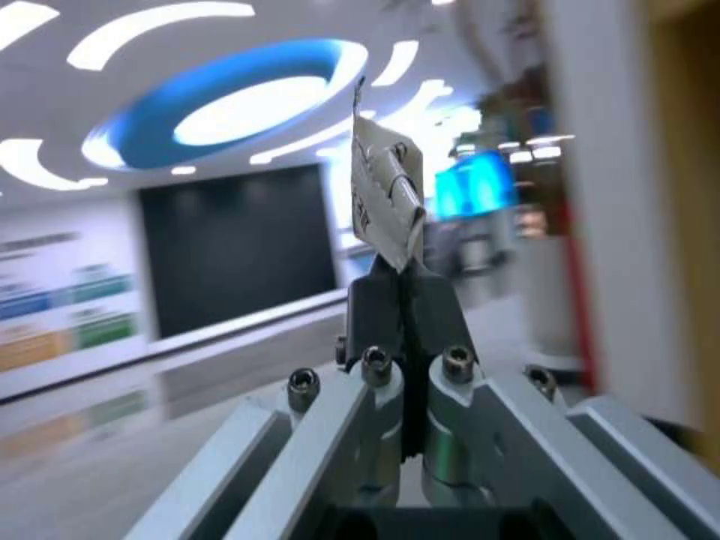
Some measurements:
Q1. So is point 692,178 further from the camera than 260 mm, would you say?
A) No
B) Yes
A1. B) Yes

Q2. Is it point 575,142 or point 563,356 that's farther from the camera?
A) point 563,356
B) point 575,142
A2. A) point 563,356

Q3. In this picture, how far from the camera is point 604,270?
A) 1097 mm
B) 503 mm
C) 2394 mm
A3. A) 1097 mm

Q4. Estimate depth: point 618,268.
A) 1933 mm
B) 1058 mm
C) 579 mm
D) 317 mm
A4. B) 1058 mm

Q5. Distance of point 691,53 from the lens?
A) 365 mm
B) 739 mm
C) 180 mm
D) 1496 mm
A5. A) 365 mm

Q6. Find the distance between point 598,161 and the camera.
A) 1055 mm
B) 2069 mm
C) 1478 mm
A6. A) 1055 mm

